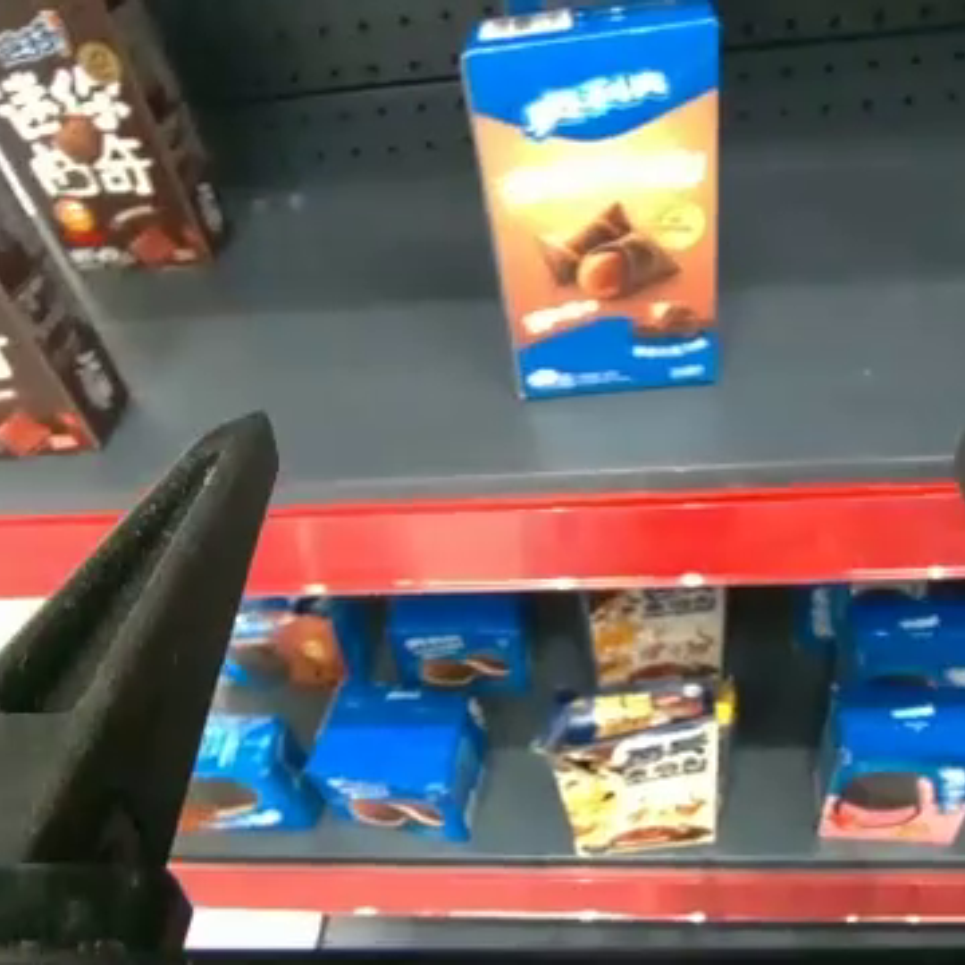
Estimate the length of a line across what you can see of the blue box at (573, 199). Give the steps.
True size ~ 8.5 cm
Edge pixels: (486, 203), (716, 195)
Size in the image = sqrt((716 - 486)**2 + (203 - 195)**2) = 230 px
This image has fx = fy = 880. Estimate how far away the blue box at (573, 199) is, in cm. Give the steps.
Depth = focal length * true size / size in the image = 880 * 8.5 / 230 = 32.5 cm
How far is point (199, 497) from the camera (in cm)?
10.3
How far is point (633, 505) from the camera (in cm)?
35.0
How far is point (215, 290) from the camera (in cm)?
49.4
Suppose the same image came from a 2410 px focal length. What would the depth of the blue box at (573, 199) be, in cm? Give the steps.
Depth = focal length * true size / size in the image = 2410 * 8.5 / 230 = 89.1 cm
